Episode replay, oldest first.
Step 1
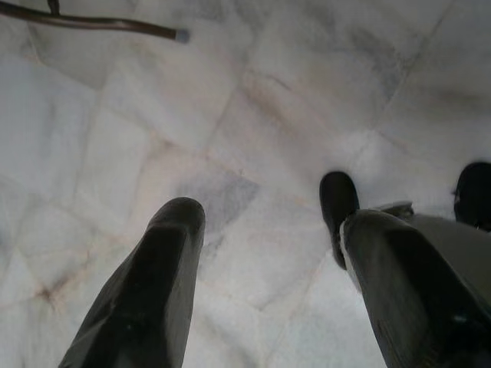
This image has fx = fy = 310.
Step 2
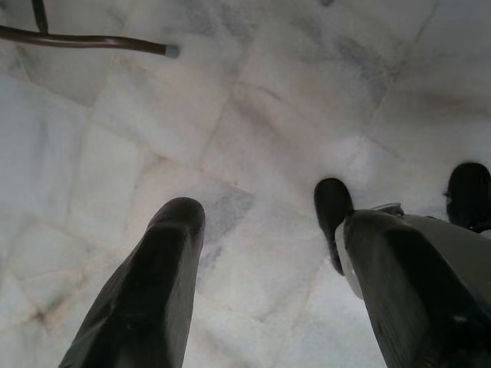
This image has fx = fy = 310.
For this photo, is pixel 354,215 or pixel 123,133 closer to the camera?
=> pixel 354,215
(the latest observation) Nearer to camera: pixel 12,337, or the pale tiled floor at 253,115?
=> pale tiled floor at 253,115
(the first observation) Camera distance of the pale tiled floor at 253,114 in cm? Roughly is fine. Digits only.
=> 65
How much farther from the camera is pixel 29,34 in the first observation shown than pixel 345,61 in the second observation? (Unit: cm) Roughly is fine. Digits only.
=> 15
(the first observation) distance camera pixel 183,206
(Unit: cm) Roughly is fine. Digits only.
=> 9
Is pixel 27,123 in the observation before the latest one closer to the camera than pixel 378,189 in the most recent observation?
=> No
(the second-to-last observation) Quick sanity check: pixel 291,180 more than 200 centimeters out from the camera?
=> No
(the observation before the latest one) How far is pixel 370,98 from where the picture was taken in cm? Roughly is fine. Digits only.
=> 60
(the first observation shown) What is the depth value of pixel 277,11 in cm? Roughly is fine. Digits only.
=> 63
